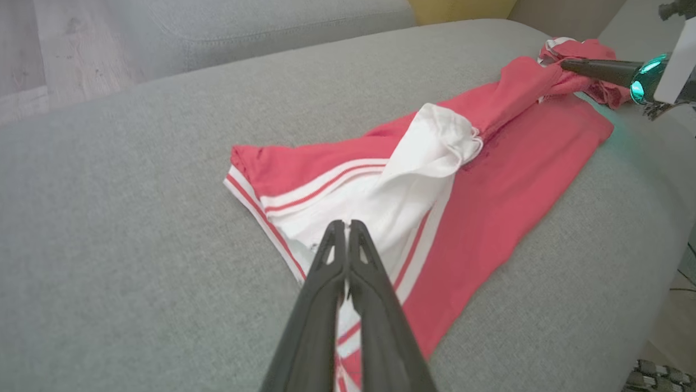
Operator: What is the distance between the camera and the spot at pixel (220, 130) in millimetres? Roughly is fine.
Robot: 239
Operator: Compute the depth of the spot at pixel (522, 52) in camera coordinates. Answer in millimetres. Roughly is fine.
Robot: 438
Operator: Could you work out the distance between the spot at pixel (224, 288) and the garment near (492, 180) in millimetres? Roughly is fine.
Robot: 232
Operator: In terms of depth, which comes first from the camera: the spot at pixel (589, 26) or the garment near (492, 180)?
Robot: garment near (492, 180)
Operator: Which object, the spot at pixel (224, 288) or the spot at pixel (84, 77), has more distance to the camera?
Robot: spot at pixel (84, 77)
